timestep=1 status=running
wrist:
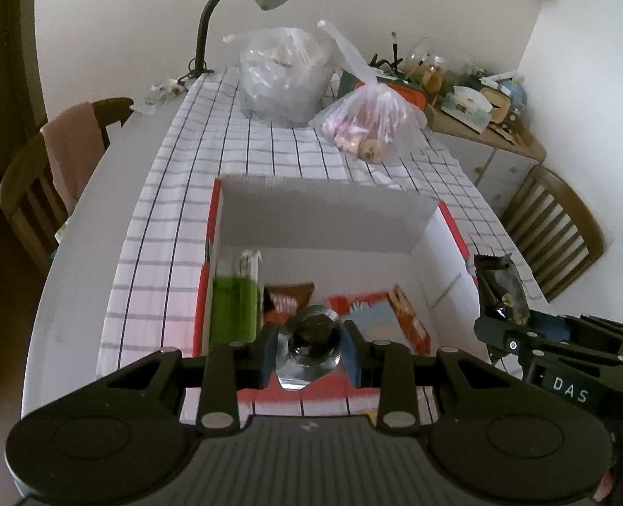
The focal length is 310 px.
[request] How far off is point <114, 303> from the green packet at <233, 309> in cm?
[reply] 16.0 cm
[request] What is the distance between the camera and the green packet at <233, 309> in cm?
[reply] 27.8 cm
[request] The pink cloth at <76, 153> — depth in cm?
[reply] 55.5 cm
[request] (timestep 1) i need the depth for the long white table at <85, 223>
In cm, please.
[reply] 37.0 cm
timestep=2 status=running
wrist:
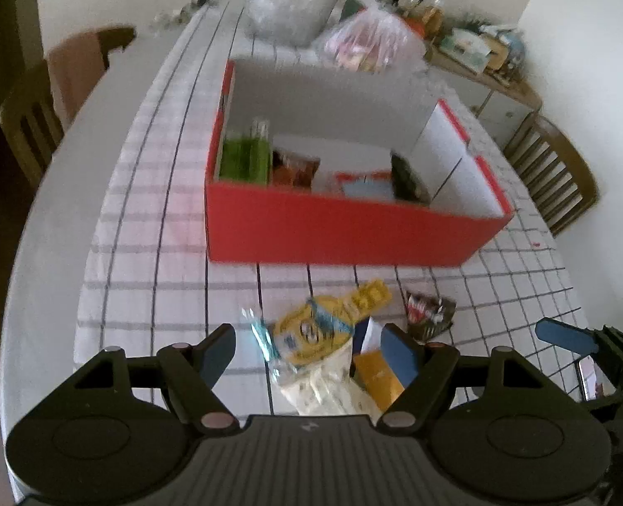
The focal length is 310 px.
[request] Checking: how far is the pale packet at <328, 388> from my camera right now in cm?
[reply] 19.8 cm
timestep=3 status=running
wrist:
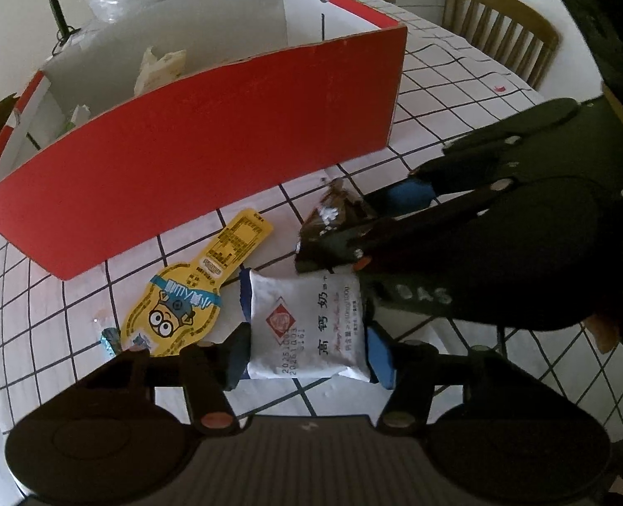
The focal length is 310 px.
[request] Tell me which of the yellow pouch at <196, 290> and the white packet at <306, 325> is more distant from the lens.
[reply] the yellow pouch
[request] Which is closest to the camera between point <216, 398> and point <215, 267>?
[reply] point <216, 398>
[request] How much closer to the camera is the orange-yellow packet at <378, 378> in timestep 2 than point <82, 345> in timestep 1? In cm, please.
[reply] 4.3 cm
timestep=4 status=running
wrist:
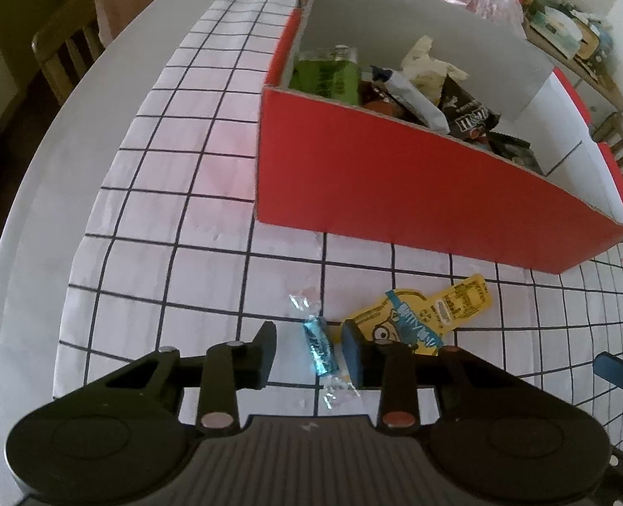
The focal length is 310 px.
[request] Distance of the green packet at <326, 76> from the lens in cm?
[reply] 18.6 cm
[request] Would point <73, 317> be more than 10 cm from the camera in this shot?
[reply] yes
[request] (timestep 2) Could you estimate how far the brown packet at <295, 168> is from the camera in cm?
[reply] 29.6 cm
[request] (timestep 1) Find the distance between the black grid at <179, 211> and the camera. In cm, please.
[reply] 41.9 cm
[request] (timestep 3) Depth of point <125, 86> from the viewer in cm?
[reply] 26.0 cm
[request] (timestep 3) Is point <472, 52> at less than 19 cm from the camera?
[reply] no
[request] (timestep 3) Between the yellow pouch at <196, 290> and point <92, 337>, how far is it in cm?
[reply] 9.0 cm
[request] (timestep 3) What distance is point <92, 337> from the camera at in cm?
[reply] 16.7 cm
